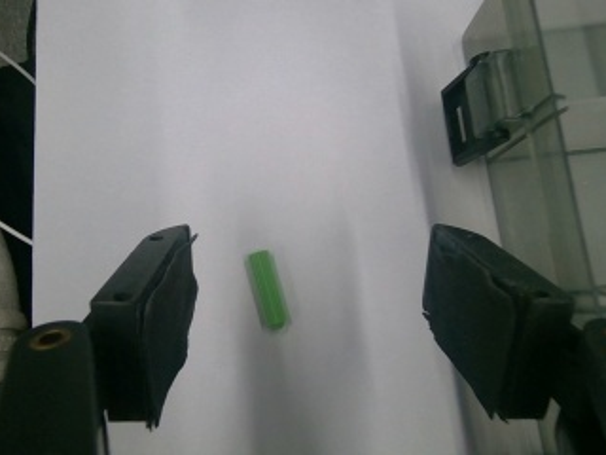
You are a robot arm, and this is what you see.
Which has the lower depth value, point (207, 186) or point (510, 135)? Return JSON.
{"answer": "point (510, 135)"}

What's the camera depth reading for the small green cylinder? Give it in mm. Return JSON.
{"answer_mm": 133}

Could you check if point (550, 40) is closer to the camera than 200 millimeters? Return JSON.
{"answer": true}

